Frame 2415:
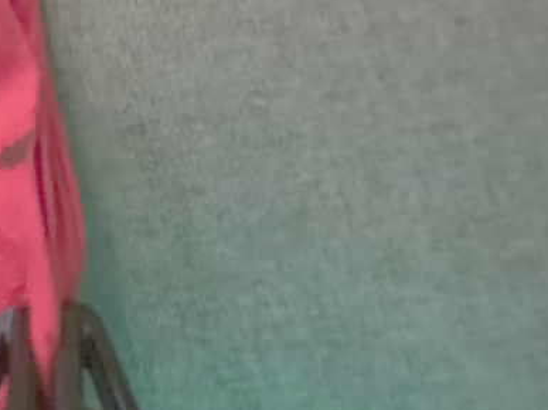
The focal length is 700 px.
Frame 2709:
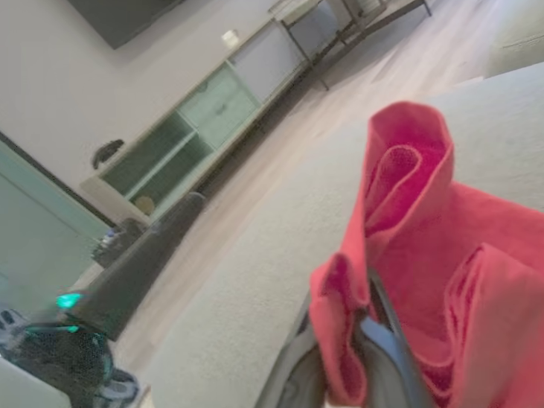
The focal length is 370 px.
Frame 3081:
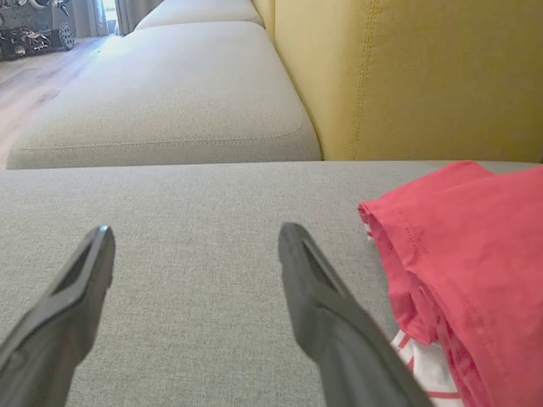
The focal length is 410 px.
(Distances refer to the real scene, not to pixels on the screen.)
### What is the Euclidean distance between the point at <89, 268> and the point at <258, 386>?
about 7.4 inches

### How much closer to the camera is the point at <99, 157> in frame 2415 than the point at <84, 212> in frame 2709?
95.9 inches

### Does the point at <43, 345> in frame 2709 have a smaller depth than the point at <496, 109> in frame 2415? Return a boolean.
false

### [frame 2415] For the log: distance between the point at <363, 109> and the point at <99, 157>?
about 2.0 inches

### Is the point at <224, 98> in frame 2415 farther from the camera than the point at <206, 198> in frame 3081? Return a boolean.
false

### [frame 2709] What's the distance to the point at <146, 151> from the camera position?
about 99.5 inches

